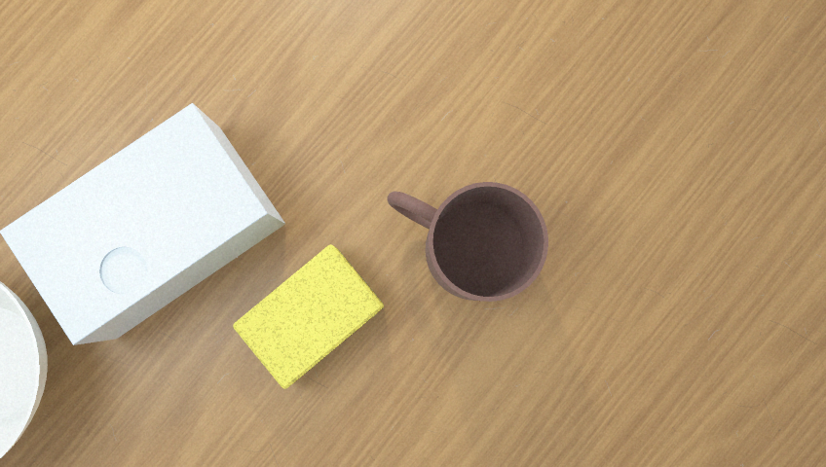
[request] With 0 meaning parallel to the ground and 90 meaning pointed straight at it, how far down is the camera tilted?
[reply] roughly 85°
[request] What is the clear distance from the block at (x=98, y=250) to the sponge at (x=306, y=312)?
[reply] roughly 4 cm
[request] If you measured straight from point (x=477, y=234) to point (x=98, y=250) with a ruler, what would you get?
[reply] roughly 27 cm
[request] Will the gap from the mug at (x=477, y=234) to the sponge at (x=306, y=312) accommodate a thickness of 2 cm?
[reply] yes
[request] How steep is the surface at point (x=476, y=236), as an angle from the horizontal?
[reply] roughly 0°
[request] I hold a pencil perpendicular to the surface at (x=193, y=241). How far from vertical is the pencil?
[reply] roughly 0°
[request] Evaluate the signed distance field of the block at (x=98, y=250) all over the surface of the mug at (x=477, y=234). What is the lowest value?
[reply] roughly 8 cm
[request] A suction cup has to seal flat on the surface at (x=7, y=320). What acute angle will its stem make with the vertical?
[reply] roughly 0°
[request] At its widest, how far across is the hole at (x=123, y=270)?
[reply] roughly 3 cm
